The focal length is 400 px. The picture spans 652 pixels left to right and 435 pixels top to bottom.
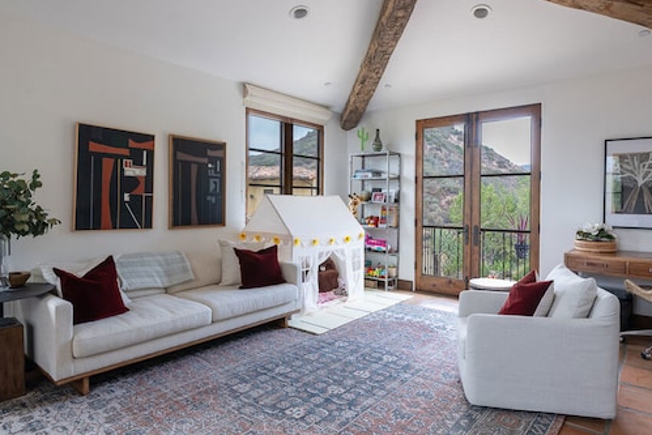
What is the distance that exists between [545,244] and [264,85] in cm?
397

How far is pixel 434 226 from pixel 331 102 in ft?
7.73

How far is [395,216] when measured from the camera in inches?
236

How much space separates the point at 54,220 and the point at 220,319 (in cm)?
148

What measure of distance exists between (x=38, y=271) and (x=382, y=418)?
2.79 meters

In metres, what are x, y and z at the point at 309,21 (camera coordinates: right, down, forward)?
(-0.16, -1.94, 3.92)

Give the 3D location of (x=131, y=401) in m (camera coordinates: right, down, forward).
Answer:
(-1.26, 1.20, 2.69)

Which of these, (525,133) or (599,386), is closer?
(599,386)

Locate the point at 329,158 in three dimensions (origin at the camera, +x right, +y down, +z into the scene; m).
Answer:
(0.07, -0.92, 6.19)

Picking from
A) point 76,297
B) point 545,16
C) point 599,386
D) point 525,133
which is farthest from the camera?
point 525,133

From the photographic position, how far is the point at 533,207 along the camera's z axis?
4.75 meters

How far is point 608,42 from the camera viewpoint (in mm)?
3754

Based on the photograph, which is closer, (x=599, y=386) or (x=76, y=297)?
(x=599, y=386)

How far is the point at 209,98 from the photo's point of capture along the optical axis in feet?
15.1

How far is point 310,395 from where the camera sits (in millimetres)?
2720

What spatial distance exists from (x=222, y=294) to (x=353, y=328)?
4.40 ft

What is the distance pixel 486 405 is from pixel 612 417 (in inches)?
27.7

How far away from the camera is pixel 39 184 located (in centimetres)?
296

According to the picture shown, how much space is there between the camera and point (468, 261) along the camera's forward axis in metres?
5.29

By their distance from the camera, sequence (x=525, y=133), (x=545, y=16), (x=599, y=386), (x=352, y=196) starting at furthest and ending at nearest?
(x=352, y=196) → (x=525, y=133) → (x=545, y=16) → (x=599, y=386)

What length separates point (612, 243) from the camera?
157 inches

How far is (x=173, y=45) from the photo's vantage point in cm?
396

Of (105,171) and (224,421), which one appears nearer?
(224,421)
